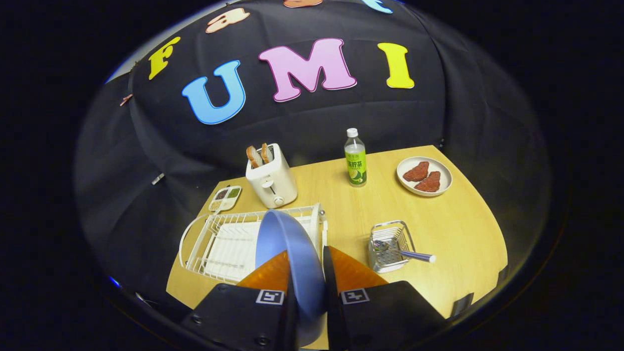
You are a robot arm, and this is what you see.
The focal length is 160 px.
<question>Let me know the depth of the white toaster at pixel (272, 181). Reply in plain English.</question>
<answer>The white toaster at pixel (272, 181) sits 453 mm from the camera.</answer>
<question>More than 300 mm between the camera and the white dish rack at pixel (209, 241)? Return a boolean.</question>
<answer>true</answer>
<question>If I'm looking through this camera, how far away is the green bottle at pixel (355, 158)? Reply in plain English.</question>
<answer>The green bottle at pixel (355, 158) lies at roughly 449 mm from the camera.</answer>
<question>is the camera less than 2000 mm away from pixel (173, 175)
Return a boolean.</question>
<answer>true</answer>
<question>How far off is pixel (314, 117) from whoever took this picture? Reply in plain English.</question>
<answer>The camera's distance to pixel (314, 117) comes out to 637 mm.</answer>
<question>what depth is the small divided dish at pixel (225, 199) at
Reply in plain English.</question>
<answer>The depth at the small divided dish at pixel (225, 199) is 623 mm.</answer>
